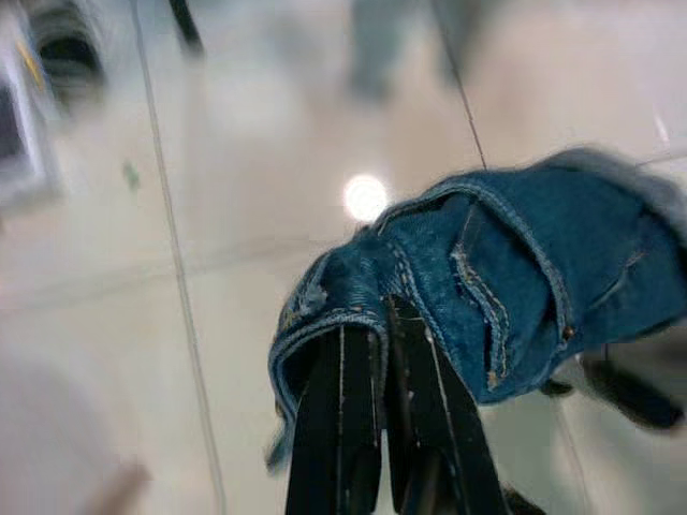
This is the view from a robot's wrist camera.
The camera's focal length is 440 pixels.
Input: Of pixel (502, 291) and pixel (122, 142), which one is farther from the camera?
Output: pixel (122, 142)
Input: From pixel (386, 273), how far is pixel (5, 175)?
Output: 93.4 centimetres
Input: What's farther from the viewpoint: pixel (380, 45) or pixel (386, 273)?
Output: pixel (380, 45)
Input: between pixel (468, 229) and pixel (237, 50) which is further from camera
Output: pixel (237, 50)
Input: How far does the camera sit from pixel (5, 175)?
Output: 79.0 centimetres
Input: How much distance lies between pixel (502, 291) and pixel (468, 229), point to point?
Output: 2.2 centimetres
